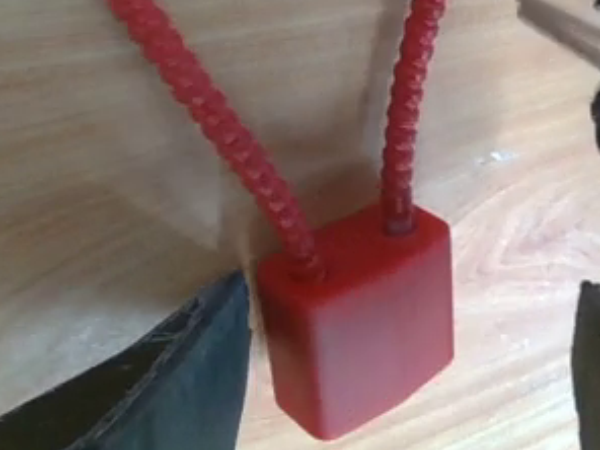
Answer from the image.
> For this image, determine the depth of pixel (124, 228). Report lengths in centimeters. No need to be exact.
14 centimeters
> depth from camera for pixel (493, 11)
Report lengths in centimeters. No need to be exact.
15 centimeters
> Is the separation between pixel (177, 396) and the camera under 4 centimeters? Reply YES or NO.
NO
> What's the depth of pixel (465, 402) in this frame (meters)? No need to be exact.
0.22 meters
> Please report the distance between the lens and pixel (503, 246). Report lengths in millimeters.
189 millimeters
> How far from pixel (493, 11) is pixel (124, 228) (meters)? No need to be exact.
0.07 meters
